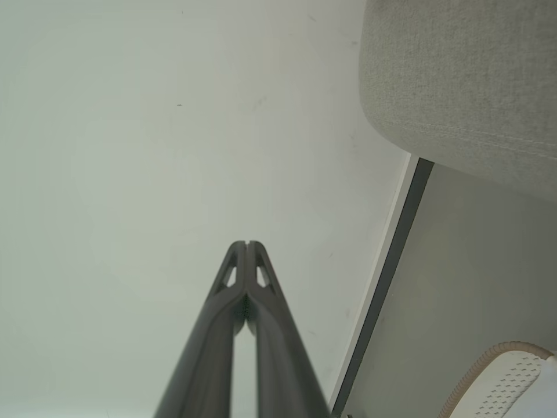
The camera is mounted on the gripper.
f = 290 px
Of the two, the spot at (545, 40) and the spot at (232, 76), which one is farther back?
spot at (232, 76)
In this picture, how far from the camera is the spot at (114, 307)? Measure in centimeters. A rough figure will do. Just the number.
71
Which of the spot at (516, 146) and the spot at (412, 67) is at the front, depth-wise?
spot at (516, 146)
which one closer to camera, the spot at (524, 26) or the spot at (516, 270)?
spot at (524, 26)
